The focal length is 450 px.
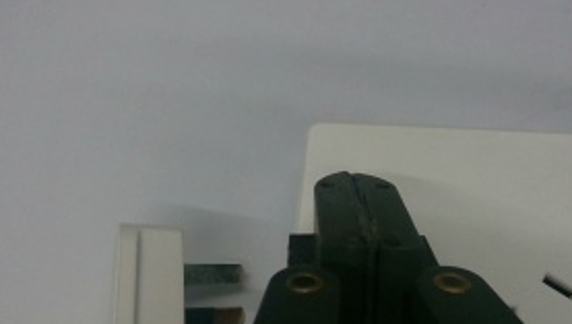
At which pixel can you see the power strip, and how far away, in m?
(482, 217), 0.112 m

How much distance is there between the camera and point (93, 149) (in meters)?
0.162

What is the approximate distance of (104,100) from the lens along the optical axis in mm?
170

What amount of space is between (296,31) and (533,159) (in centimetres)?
9.5

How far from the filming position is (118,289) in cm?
10.4

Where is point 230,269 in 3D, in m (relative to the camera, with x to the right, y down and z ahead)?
(-0.016, 0.032, 0.132)

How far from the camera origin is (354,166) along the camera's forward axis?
12.2 cm

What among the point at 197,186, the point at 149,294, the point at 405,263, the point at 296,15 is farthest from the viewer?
the point at 296,15

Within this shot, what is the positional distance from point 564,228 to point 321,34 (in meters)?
0.105

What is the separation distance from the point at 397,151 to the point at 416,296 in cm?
6.0

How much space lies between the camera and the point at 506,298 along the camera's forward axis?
0.338 ft

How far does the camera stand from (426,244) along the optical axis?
7.7 centimetres

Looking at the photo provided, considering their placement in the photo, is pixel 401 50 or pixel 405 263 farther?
pixel 401 50

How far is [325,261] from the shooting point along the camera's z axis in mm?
74

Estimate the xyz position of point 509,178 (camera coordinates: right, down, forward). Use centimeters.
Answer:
(5.9, 0.4, 11.5)

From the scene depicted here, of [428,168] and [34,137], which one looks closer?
[428,168]

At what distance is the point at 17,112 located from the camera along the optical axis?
0.174 m

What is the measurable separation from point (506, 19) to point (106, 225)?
0.516ft
